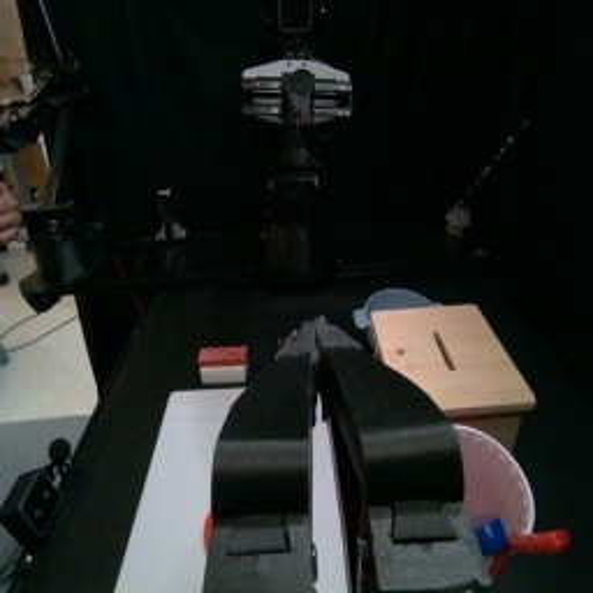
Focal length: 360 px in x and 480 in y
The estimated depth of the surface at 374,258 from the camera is 79.8 cm.
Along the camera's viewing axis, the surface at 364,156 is 84.1 cm out.
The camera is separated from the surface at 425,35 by 75.2 cm.
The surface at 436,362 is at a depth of 42.5 cm.
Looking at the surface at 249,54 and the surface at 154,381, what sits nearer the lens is the surface at 154,381.
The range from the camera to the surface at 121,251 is 82.9 cm.
